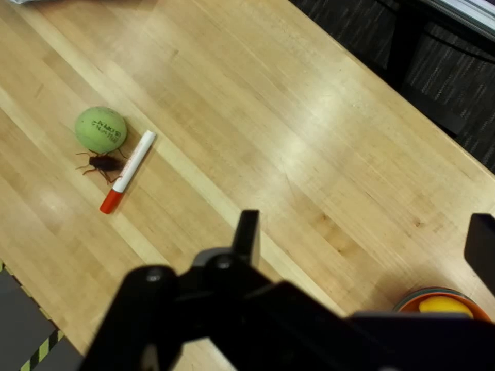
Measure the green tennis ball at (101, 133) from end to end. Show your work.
Physical size ≈ 6.2 cm
Edges: (101, 106), (101, 152)
Size in pixels = 152 - 106 = 46 px
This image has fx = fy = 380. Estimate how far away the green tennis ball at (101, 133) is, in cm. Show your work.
Distance from the camera = focal length * physical size / size in pixels = 380 * 6.2 / 46 = 51.2 cm
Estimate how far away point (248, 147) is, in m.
0.53
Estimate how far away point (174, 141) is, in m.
0.55
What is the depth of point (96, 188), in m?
0.57
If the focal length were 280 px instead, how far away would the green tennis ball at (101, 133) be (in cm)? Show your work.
Distance from the camera = focal length * physical size / size in pixels = 280 * 6.2 / 46 = 37.7 cm
